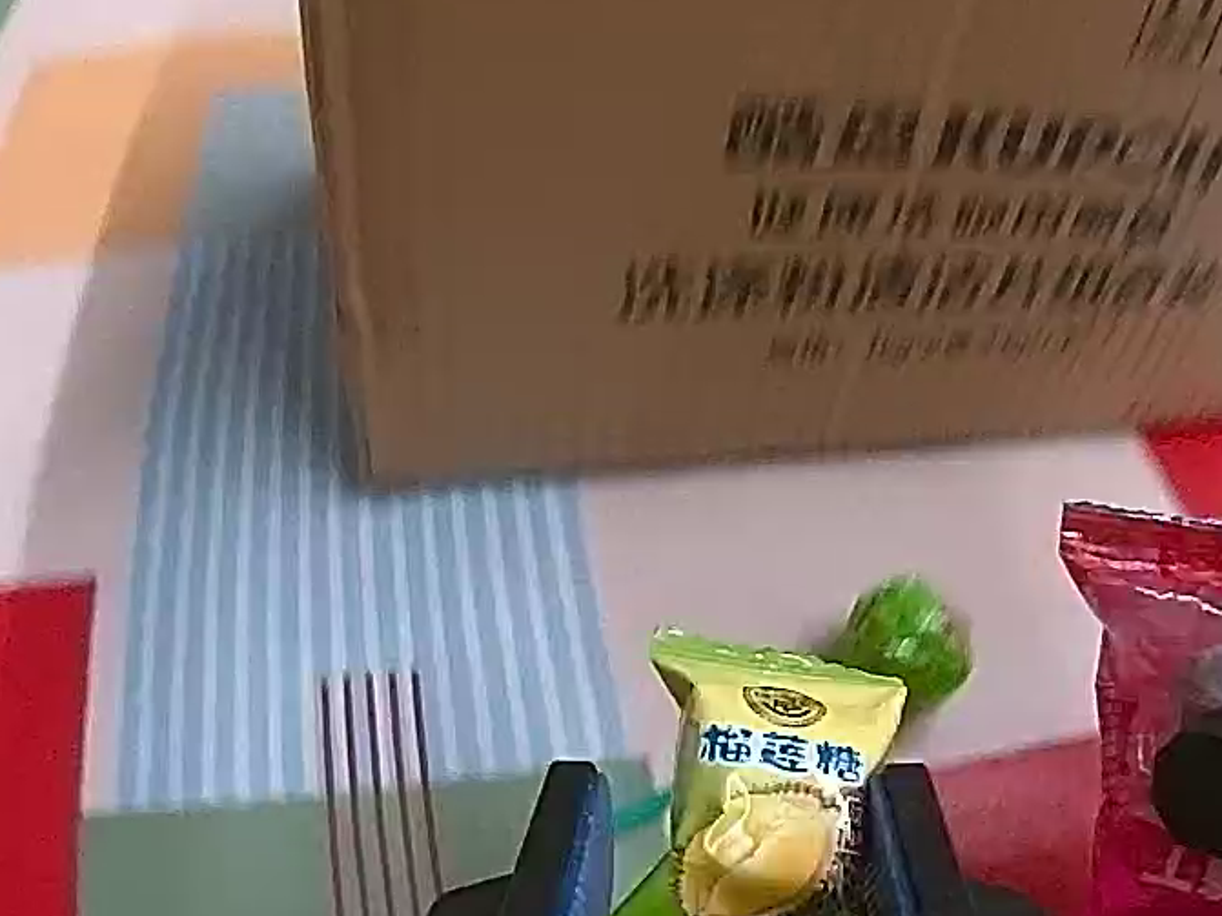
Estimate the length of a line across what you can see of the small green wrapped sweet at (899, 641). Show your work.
Real span ≈ 2.7 cm
Edge pixels: (852, 603), (960, 689)
Span in pixels = √((960 − 852)² + (689 − 603)²) = 138 px
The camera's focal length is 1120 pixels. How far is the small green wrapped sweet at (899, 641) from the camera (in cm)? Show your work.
Depth = focal length × real span ÷ span in pixels = 1120 × 2.7 ÷ 138 = 21.9 cm
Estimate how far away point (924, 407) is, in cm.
25.0
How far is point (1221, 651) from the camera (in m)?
0.16
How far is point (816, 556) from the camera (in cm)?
24.4
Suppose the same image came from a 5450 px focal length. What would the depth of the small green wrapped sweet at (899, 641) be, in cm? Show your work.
Depth = focal length × real span ÷ span in pixels = 5450 × 2.7 ÷ 138 = 106.6 cm
